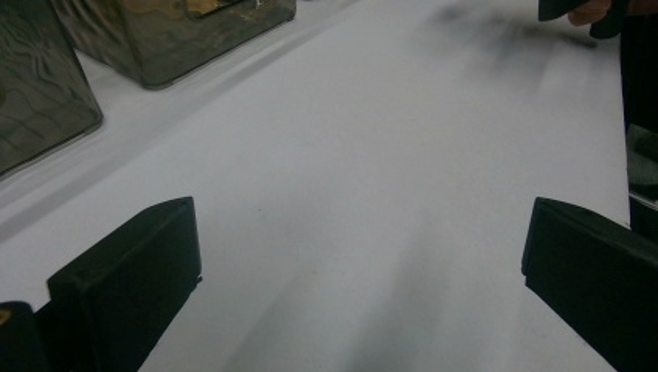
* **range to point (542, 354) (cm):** 13.1
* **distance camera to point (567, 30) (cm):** 35.0
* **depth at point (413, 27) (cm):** 30.6
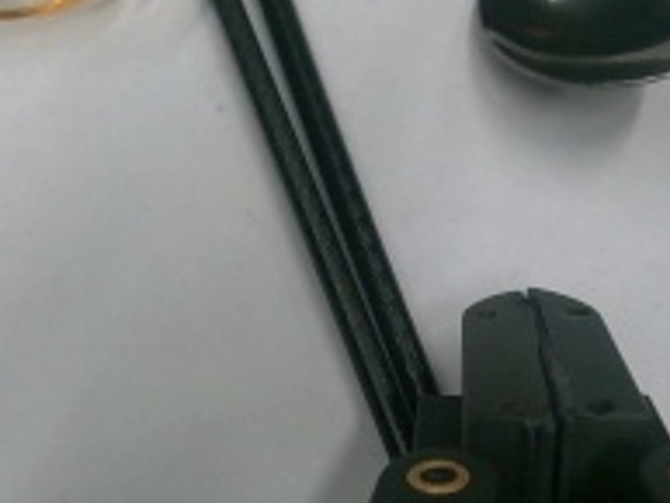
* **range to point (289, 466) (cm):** 10.6
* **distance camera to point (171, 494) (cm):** 10.5
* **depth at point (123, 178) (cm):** 12.9
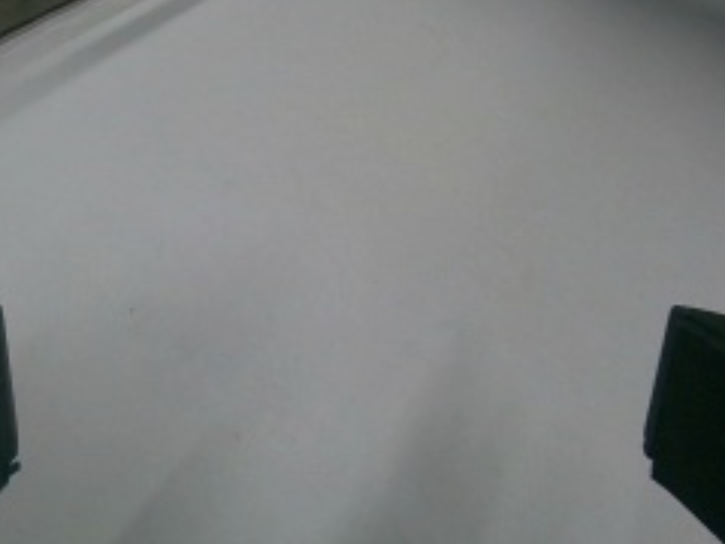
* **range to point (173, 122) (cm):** 19.6
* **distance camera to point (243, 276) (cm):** 16.5
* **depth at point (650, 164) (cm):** 24.3
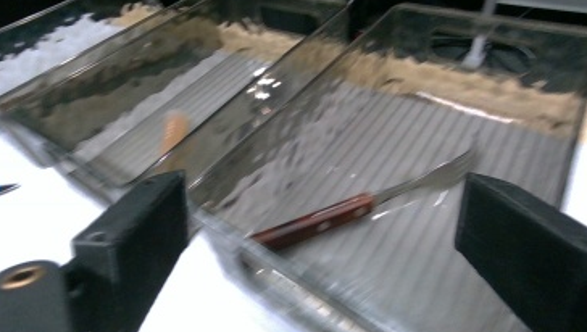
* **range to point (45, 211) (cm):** 28.6
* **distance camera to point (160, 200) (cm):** 7.8
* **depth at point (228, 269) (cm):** 22.0
